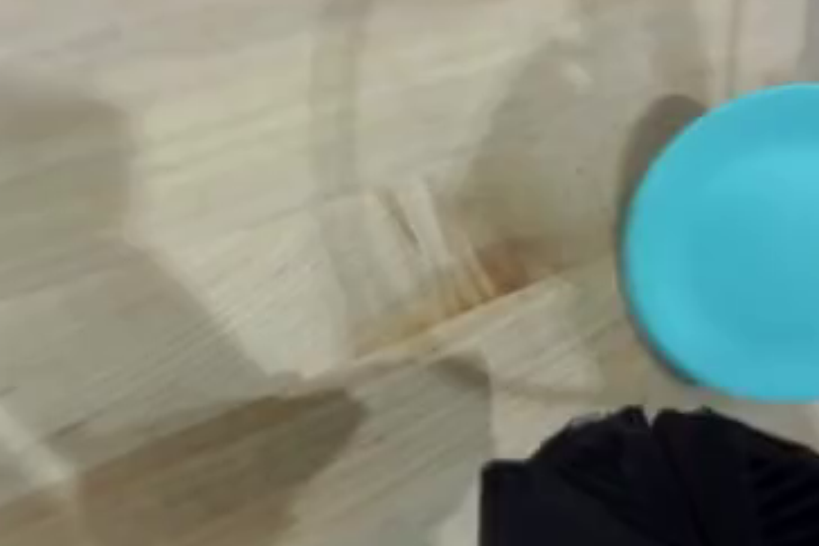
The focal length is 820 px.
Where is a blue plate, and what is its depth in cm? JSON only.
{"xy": [786, 311], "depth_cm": 30.9}
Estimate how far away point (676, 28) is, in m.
0.311
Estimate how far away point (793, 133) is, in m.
0.287
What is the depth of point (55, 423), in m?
0.201
